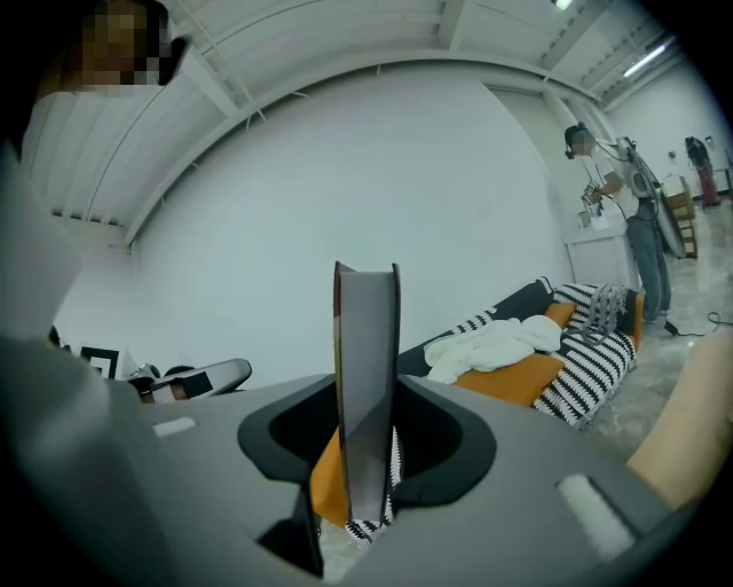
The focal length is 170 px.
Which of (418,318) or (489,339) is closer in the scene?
(489,339)

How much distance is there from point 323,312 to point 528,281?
1.31 meters

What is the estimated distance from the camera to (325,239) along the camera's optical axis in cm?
93.9

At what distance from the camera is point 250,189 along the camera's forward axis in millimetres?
943

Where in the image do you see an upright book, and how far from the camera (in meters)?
(367, 378), 0.088 meters

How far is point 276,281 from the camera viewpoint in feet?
3.14

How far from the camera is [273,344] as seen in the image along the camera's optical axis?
97.0cm

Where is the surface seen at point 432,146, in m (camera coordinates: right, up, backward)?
(0.397, 0.929, -0.893)

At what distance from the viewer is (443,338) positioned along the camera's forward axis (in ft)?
2.83

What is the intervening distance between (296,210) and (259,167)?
1.609ft

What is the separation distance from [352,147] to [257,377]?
1.62 meters

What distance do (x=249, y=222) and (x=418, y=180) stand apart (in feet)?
3.56

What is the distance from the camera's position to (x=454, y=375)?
703 mm

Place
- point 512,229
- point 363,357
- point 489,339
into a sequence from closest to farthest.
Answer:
1. point 363,357
2. point 489,339
3. point 512,229

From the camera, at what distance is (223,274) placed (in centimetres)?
96.8

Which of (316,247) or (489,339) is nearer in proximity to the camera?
(489,339)

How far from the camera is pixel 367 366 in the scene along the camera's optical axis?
88mm

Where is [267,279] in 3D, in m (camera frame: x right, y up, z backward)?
(-0.617, 0.072, -0.958)
